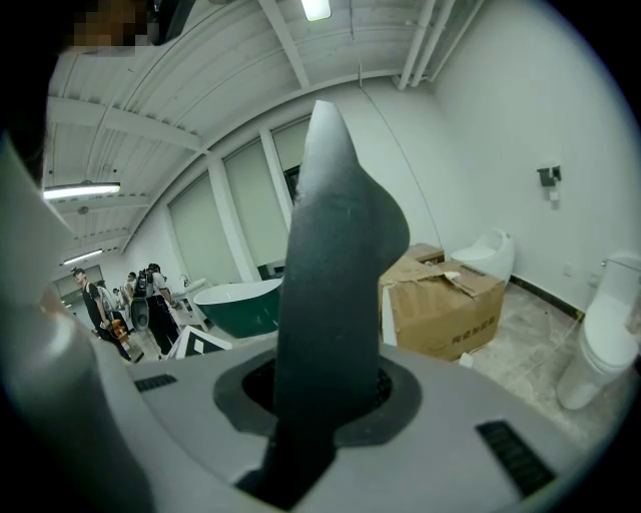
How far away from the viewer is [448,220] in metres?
1.431

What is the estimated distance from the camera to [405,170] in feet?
4.683

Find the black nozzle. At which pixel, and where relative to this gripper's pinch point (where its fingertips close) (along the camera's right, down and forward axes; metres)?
[337, 301], offset (0.013, -0.036, -0.048)

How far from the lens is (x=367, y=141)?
143.5 cm

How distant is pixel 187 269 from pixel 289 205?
2555mm

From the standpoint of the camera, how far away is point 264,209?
195.1 cm

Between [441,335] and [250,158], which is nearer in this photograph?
[441,335]

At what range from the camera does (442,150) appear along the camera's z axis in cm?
124.7

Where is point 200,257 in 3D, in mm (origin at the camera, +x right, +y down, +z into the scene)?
(-2208, -34, 2311)

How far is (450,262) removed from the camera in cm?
105.5

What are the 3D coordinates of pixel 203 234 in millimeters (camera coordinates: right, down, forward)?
(-2044, -413, 2197)

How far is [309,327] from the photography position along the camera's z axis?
57 millimetres

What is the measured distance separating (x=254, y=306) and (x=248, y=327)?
330 mm

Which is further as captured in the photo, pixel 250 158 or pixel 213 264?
pixel 213 264

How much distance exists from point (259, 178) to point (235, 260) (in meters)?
1.230

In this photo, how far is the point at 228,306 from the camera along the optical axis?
58.87 inches

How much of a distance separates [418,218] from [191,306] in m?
3.459

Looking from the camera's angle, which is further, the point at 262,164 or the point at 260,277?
the point at 260,277
